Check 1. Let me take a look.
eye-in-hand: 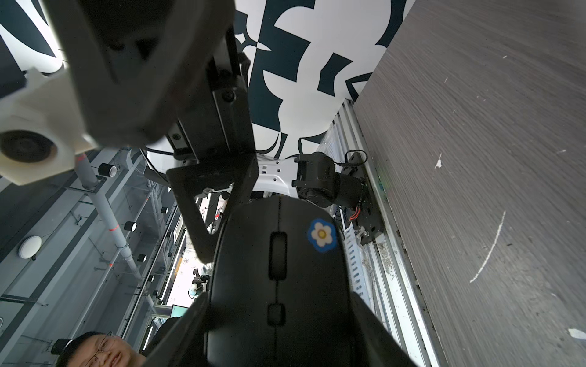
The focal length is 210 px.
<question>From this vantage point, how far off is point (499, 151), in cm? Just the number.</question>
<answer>22.4</answer>
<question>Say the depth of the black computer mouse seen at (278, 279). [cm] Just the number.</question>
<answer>7.9</answer>
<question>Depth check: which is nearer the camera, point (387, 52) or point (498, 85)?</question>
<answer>point (498, 85)</answer>
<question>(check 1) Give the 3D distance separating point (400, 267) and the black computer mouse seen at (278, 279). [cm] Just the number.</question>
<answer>30.5</answer>
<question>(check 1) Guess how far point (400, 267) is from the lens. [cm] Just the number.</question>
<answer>31.0</answer>
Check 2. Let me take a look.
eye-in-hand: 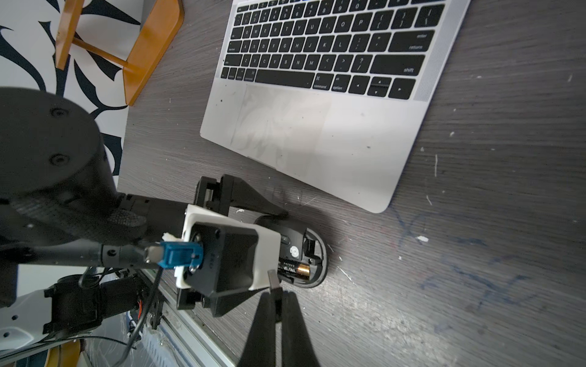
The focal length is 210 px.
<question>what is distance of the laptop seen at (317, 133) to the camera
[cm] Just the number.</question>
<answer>22.3</answer>
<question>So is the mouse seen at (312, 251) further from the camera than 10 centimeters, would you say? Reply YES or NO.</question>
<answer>YES</answer>
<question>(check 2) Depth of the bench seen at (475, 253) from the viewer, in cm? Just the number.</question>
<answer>14.8</answer>
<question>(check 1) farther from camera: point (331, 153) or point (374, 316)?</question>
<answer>point (331, 153)</answer>
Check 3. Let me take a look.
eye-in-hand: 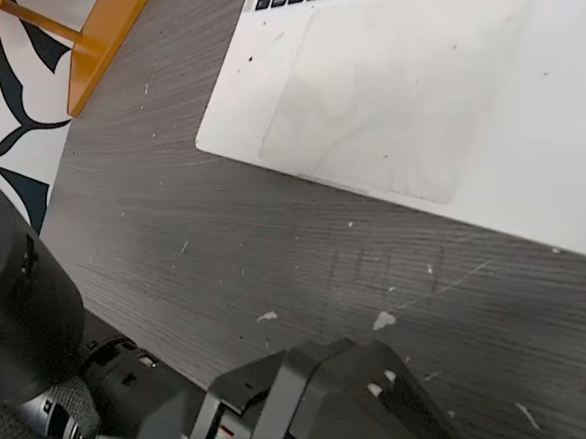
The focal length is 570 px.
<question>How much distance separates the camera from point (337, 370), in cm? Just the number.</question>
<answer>17.0</answer>
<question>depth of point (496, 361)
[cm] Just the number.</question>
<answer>21.7</answer>
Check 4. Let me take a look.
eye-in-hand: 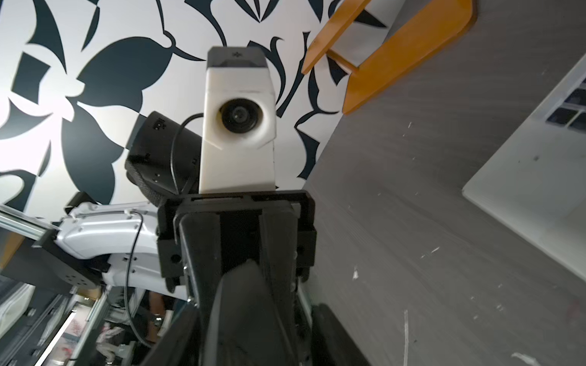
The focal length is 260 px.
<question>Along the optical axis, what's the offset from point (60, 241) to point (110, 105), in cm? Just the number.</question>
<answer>23.8</answer>
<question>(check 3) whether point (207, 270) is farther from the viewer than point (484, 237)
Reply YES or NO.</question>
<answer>YES</answer>
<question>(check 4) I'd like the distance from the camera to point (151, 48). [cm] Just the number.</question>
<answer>55.7</answer>
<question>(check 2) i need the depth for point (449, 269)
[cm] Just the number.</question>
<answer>15.6</answer>
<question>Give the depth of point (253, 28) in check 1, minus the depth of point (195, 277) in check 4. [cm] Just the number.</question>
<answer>38.9</answer>
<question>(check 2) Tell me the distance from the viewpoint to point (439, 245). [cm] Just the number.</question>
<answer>16.0</answer>
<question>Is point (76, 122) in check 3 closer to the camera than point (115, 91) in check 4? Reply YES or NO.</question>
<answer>NO</answer>
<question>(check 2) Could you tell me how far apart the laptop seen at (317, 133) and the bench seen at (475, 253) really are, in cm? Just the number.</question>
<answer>16.1</answer>
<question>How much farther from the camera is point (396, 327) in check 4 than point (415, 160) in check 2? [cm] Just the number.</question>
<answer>15.9</answer>
